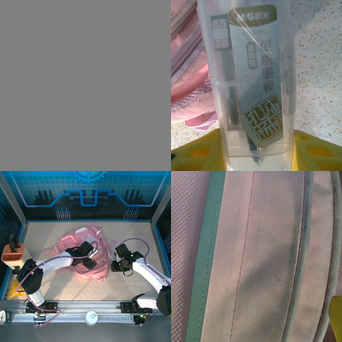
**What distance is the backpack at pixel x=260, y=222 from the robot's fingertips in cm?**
4.6 cm.

